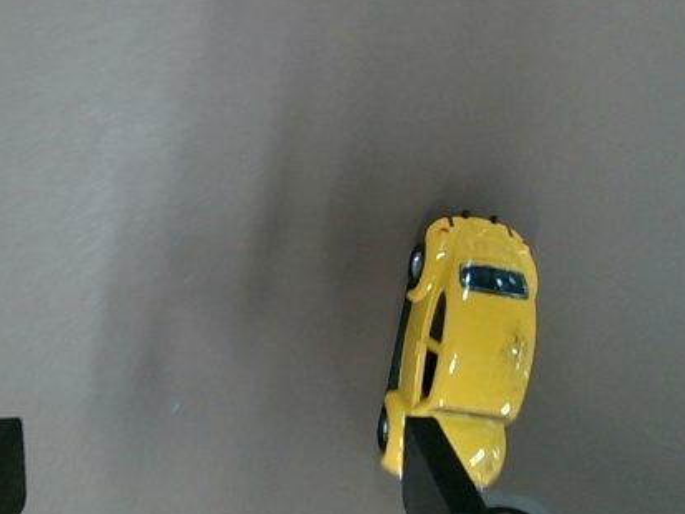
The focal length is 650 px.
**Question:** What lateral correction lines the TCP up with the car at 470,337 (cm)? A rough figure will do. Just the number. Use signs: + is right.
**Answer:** +9

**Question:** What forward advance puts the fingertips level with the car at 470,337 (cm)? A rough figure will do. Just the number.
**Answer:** 7

